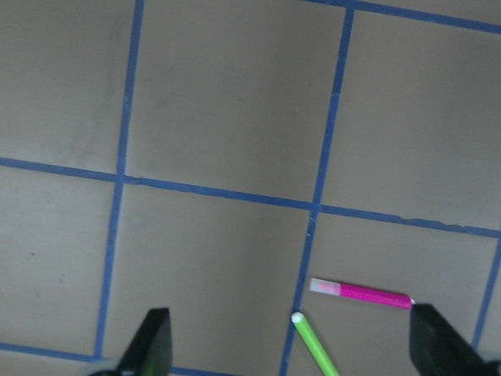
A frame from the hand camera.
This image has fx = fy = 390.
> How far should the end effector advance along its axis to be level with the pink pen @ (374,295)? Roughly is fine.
0.32 m.
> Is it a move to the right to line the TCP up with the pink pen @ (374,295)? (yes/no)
yes
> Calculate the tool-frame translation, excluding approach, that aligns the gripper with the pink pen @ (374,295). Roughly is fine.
Right by 0.13 m and down by 0.13 m.
